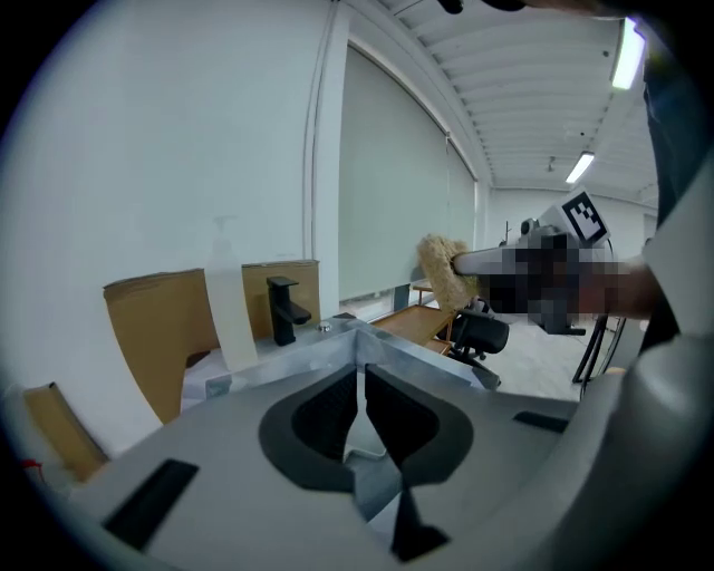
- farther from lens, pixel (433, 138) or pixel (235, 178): Pixel (433, 138)
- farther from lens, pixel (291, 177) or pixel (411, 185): Pixel (411, 185)
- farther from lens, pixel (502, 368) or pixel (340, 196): Pixel (502, 368)
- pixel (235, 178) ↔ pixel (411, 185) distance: 126.2 centimeters
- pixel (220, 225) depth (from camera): 26.3 centimeters
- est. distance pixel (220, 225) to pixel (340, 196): 66.1 centimeters
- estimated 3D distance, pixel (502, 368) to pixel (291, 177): 216.2 centimeters
